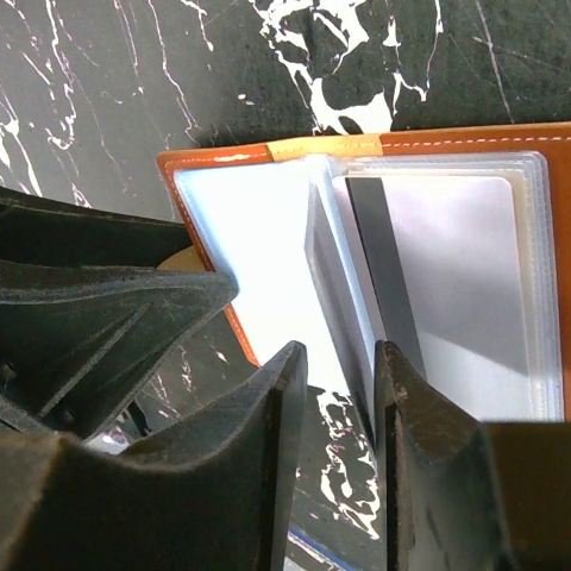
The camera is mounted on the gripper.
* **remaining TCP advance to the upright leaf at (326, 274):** 2.2 centimeters
